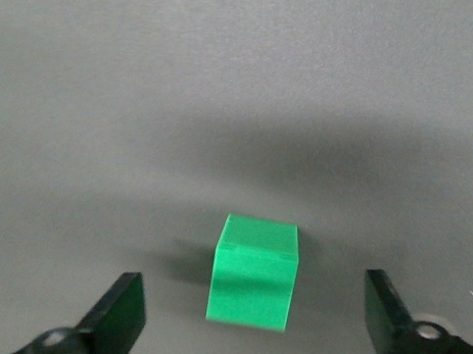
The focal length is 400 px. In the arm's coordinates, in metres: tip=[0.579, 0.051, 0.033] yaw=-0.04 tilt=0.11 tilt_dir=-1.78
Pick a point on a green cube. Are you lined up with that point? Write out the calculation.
Green cube: at (251, 271)
Where the gripper would land: (256, 298)
Gap right in the picture ≈ -0.002 m
Gap up in the picture ≈ 0.013 m
Picture right, in the arm's axes = (cos(yaw), sin(yaw)) = (cos(-0.04), sin(-0.04)) = (0.999, -0.040)
Picture up, in the arm's axes = (-sin(yaw), cos(yaw)) = (0.040, 0.999)
Move = gap right × picture right + gap up × picture up = -0.002 × (0.999, -0.040) + 0.013 × (0.040, 0.999) = (-0.001, 0.013) m
Goal = tip + move = (0.579, 0.051) + (-0.001, 0.013) = (0.578, 0.064) m
Distance to move = √((-0.001)² + 0.013²) = 0.013 m
Lined up (within 0.02 m)? 0.013 < 0.02, so yes
